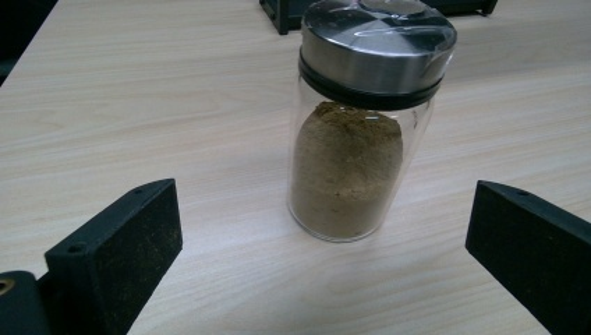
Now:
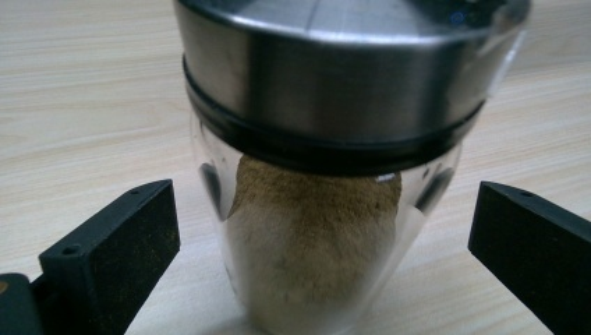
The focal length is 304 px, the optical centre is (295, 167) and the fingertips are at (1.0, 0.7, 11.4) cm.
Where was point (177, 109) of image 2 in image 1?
[231, 98]
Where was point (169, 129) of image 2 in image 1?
[227, 112]
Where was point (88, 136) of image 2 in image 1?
[167, 116]
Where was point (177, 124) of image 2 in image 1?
[234, 109]
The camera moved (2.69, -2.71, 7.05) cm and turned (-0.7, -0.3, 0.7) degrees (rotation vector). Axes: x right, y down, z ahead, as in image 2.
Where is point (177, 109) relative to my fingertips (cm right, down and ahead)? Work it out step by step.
In image 1: (231, 98)
Lens distortion: small
Corrected for the turn = (231, 98) rotated by (0.7, 0.3, -0.7) degrees = (232, 95)
Disparity in x = 232 − 177 = 55 px
Pixels from centre = 232 − 295 = -63 px
Depth = (focal length × move right − pixels from centre × move ahead) ÷ disparity = (304 × 2.69 − (-63) × 7.05) ÷ 55 = (817.76 − (-444.15)) ÷ 55 = 1261.91 ÷ 55 = 22.9 cm
Right of the camera = (x − centre x) × depth ÷ focal length = (177 − 295) × 22.9 ÷ 304 = -8.9 cm
Down from the camera = (y − centre y) × depth ÷ focal length = (109 − 167) × 22.9 ÷ 304 = -4.4 cm
From the fingertips = (right, down, depth) − fingertips = (-8.9, -4.4, 22.9) − (1.0, 0.7, 11.4) = (-9.9, -5.1, 11.5) cm
Is that point where the fingertips would close? no
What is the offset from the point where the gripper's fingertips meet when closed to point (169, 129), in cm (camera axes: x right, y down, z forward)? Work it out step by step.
In image 1: (227, 112)
Lens distortion: small
Corrected for the turn = (227, 112) rotated by (0.7, 0.3, -0.7) degrees = (228, 109)
Disparity in x = 228 − 169 = 59 px
Pixels from centre = 228 − 295 = -67 px
Depth = (focal length × move right − pixels from centre × move ahead) ÷ disparity = (304 × 2.69 − (-67) × 7.05) ÷ 59 = (817.76 − (-472.35)) ÷ 59 = 1290.11 ÷ 59 = 21.9 cm
Right of the camera = (x − centre x) × depth ÷ focal length = (169 − 295) × 21.9 ÷ 304 = -9.1 cm
Down from the camera = (y − centre y) × depth ÷ focal length = (129 − 167) × 21.9 ÷ 304 = -2.7 cm
From the fingertips = (right, down, depth) − fingertips = (-9.1, -2.7, 21.9) − (1.0, 0.7, 11.4) = (-10.1, -3.4, 10.5) cm
Is that point where the fingertips would close? no
